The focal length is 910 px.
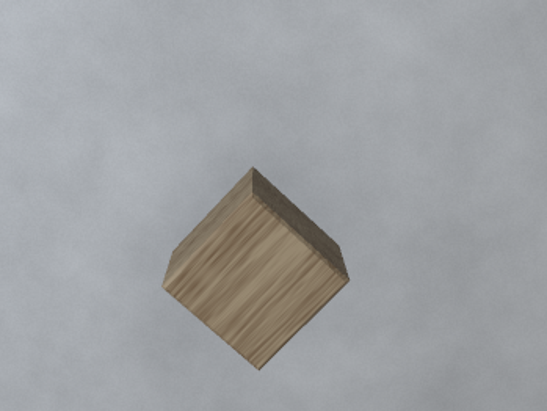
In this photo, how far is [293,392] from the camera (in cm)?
36.4

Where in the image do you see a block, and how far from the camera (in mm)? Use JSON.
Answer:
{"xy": [256, 269], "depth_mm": 304}

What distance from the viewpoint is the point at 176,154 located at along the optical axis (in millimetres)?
340

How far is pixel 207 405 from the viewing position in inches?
14.35

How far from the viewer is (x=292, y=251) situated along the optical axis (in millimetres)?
303

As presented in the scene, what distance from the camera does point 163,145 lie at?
33.9 centimetres

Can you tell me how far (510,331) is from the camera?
0.359 m

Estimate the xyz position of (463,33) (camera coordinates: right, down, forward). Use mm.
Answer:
(69, -62, 331)

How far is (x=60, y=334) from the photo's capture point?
356 millimetres

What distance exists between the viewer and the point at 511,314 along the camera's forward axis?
0.357 meters
